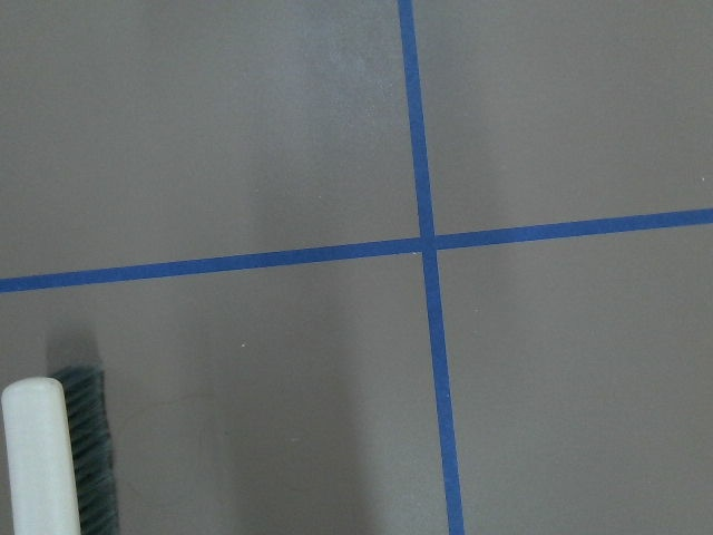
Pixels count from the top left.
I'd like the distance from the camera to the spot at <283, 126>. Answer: The spot at <283, 126> lies at roughly 36.2 cm from the camera.
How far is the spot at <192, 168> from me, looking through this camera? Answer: In this image, the depth of the spot at <192, 168> is roughly 36.4 cm.
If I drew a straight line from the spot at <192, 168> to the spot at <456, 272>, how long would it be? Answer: The estimated distance from the spot at <456, 272> to the spot at <192, 168> is 19.9 cm.
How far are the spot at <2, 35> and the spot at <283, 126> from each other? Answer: The real-world distance between the spot at <2, 35> and the spot at <283, 126> is approximately 22.4 cm.
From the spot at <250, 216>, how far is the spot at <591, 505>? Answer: The spot at <250, 216> and the spot at <591, 505> are 29.8 cm apart.
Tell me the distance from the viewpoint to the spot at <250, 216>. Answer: Measured from the camera, the spot at <250, 216> is 36.0 cm away.
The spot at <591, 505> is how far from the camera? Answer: Measured from the camera, the spot at <591, 505> is 33.6 cm away.
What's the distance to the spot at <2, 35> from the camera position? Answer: The spot at <2, 35> is at a depth of 37.9 cm.
